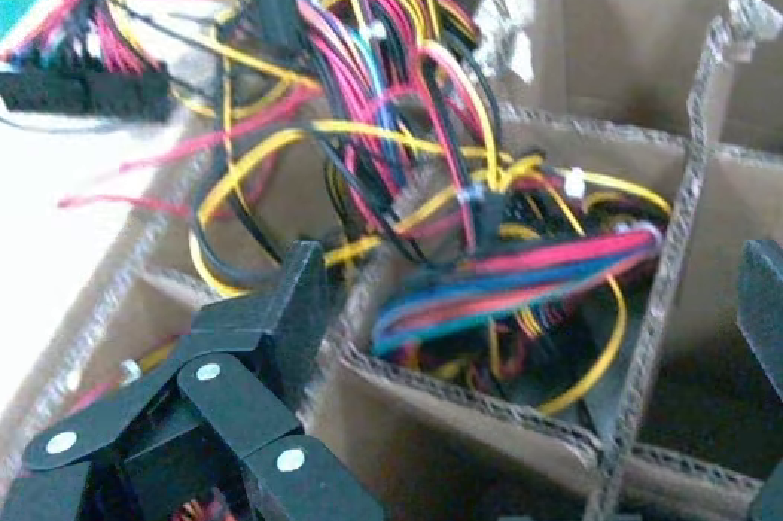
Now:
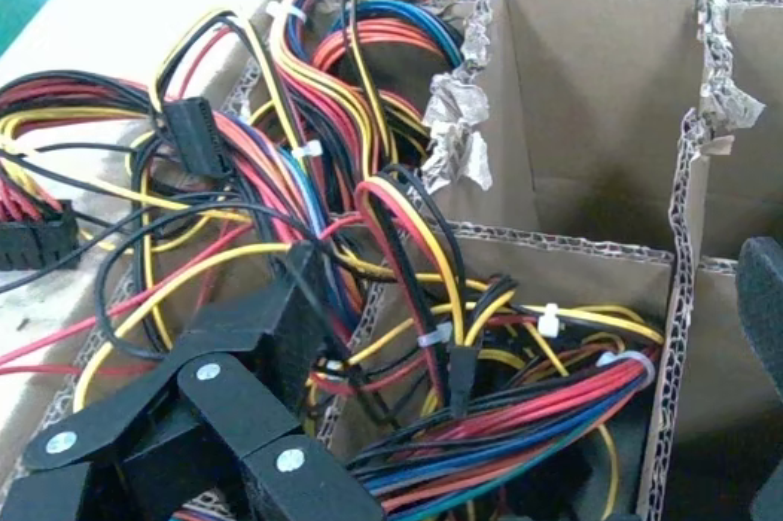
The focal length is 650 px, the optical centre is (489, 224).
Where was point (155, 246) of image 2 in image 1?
[234, 110]
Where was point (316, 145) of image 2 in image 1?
[381, 27]
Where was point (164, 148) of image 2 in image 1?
[247, 24]
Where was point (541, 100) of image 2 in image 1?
[581, 17]
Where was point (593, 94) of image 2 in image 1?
[631, 13]
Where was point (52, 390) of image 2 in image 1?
[146, 223]
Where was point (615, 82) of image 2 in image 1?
[653, 2]
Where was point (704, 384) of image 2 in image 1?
[702, 278]
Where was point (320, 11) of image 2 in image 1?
out of view
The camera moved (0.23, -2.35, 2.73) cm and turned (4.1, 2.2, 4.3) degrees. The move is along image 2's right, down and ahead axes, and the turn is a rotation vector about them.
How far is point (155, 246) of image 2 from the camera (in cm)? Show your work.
Match in image 1: (234, 110)
Lens distortion: small
With the camera's turn undone = (234, 110) rotated by (-4.1, -2.2, -4.3) degrees = (201, 176)
Parallax in y = 176 − 246 = -70 px
Pixels from centre = 176 − 224 = -48 px
Depth = (focal length × move down − pixels from centre × move ahead) / parallax = (650 × (-2.35) − (-48) × 2.73) / (-70) = (-1527.5 − (-131.04)) / (-70) = -1396.46 / (-70) = 19.9 cm
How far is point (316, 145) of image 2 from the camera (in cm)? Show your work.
Match in image 1: (381, 27)
Lens distortion: small
With the camera's turn undone = (381, 27) rotated by (-4.1, -2.2, -4.3) degrees = (345, 85)
Parallax in y = 85 − 145 = -60 px
Pixels from centre = 85 − 224 = -139 px
Depth = (focal length × move down − pixels from centre × move ahead) / parallax = (650 × (-2.35) − (-139) × 2.73) / (-60) = (-1527.5 − (-379.47)) / (-60) = -1148.03 / (-60) = 19.1 cm
